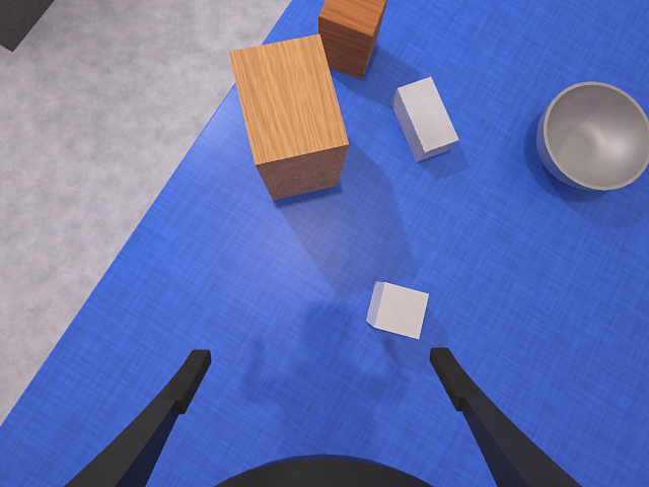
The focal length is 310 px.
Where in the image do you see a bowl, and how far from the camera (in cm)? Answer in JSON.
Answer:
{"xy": [593, 137], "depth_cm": 29.3}

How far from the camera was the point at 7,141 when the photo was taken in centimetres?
111.9

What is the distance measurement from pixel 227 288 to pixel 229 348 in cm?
5.1

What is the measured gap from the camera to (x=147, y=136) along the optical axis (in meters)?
1.143

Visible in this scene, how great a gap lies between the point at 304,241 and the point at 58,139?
1.341m

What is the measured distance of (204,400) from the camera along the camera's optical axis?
257 mm

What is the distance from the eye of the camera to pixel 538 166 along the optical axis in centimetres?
29.2

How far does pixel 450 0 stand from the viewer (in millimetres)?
307

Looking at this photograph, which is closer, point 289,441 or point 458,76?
point 289,441

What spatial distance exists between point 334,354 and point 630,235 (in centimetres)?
29.9

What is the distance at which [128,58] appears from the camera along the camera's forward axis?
1.173 m

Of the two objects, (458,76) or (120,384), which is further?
(458,76)

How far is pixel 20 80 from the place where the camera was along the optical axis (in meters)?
1.146

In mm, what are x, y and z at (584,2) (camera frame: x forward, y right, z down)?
(314, 266, -247)

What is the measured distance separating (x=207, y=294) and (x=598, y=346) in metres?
0.352

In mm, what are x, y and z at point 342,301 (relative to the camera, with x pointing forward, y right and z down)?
(271, 16, 52)

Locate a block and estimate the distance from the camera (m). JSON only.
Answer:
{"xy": [397, 309], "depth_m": 0.236}

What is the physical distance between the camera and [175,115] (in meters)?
1.157

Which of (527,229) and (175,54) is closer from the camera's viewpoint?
(527,229)
